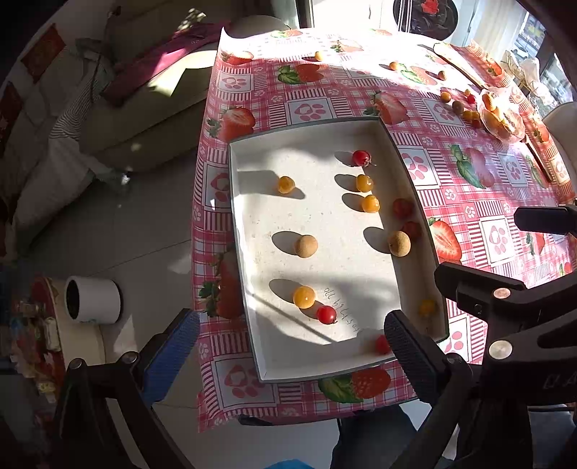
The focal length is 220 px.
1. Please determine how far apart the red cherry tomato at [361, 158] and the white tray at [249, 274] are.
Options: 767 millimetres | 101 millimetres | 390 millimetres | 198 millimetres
198 millimetres
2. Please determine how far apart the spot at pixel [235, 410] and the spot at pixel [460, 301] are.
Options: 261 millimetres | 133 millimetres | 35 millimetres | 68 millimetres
261 millimetres
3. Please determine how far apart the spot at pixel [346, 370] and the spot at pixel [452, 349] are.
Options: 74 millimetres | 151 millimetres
151 millimetres
